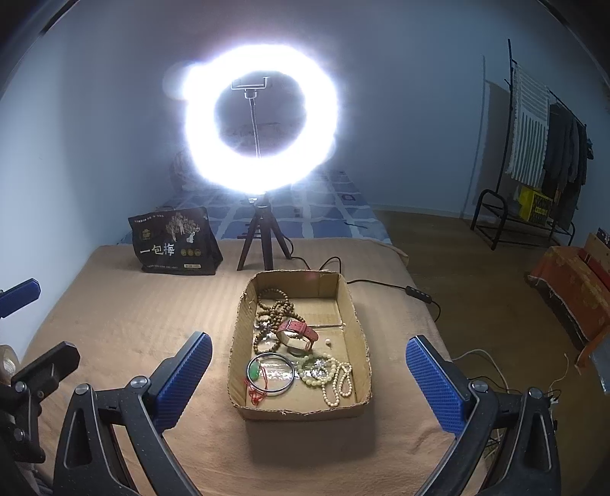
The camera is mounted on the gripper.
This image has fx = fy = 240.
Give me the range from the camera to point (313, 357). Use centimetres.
I'd estimate 34.7 centimetres.
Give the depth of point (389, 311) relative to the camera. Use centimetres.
Around 44.1 centimetres.
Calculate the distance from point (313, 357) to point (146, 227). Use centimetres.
Around 49.2 centimetres.
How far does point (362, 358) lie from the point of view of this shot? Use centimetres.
Depth: 30.3 centimetres.
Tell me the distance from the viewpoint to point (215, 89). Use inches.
Roughly 12.0 inches.
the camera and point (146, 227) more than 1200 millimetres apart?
No.
